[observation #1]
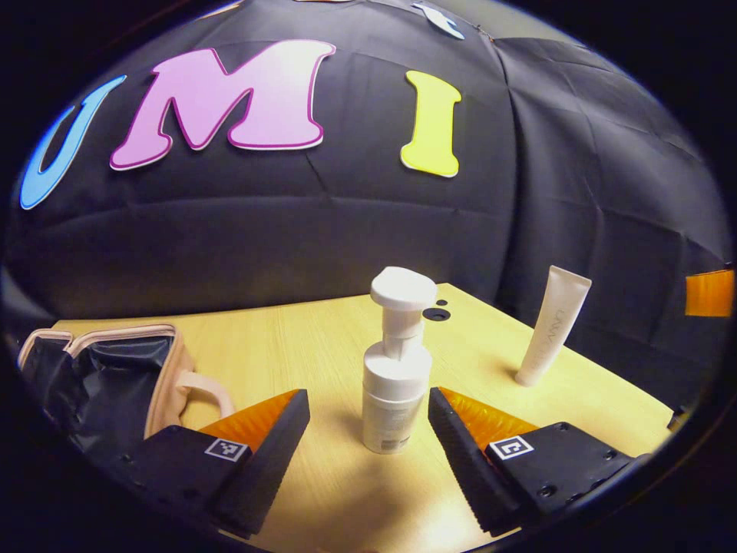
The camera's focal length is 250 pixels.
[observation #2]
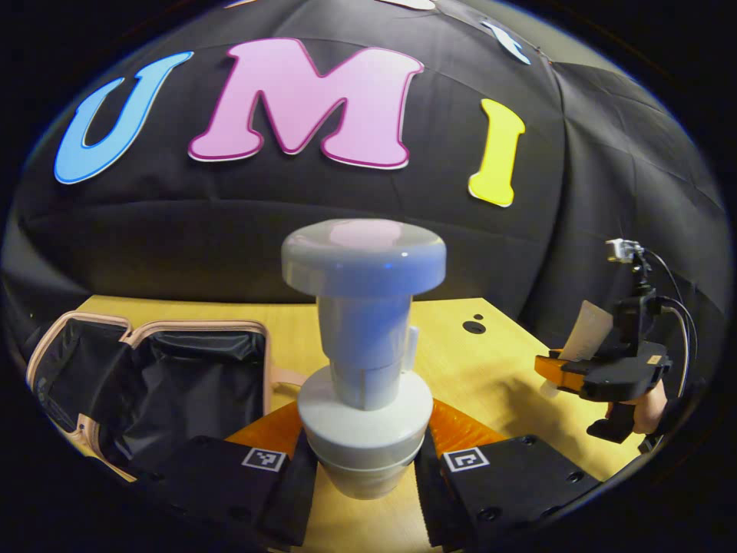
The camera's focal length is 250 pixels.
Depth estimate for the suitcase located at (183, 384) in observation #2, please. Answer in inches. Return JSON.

{"result_in": 9.3}

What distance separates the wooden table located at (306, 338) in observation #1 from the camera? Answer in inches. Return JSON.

{"result_in": 15.2}

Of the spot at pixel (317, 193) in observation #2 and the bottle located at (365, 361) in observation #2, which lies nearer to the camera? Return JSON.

{"result": "bottle located at (365, 361) in observation #2"}

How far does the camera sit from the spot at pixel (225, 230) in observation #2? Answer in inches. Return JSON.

{"result_in": 14.8}

